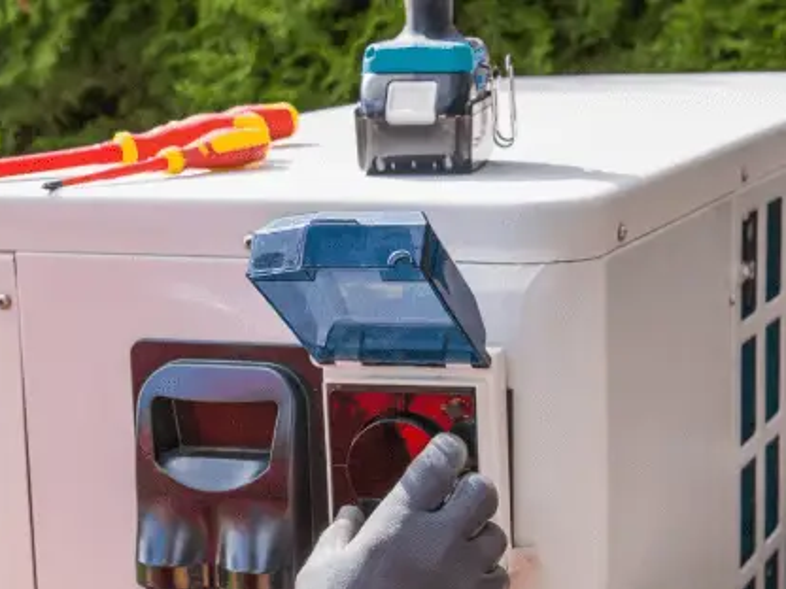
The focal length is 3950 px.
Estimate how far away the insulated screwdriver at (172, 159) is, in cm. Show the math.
Edges: (47, 191), (263, 118)
Real size parallel to the image plane ≈ 14.8 cm
Size in pixels = √((263 − 47)² + (191 − 118)²) = 228 px
Depth = focal length × real size ÷ size in pixels = 3950 × 14.8 ÷ 228 = 256.4 cm
